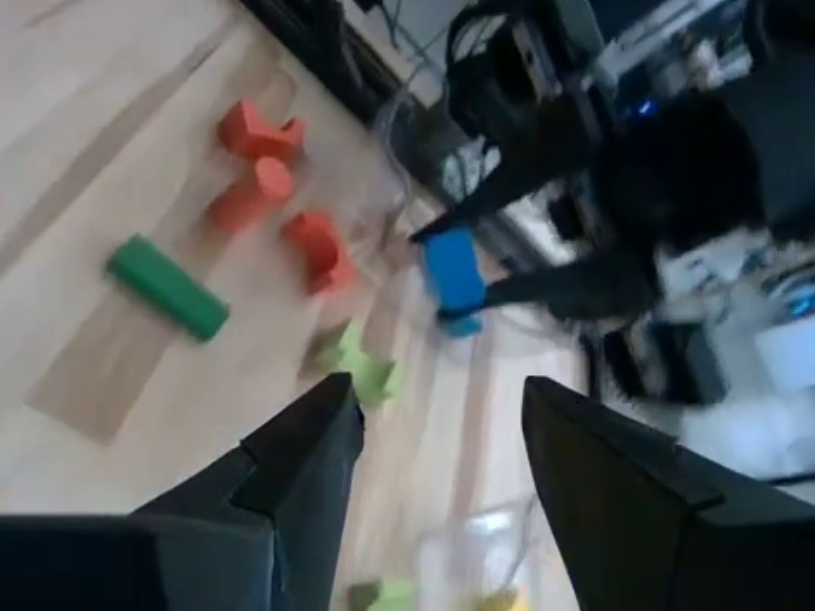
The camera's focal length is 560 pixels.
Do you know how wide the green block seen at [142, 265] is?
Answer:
About 2.7 centimeters, judging by the image.
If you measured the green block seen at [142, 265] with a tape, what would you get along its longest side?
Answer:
Around 7.4 centimeters, longest side.
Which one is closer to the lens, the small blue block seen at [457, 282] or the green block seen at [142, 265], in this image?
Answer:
the small blue block
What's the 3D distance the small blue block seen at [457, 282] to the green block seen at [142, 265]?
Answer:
Close to 21.0 centimeters.
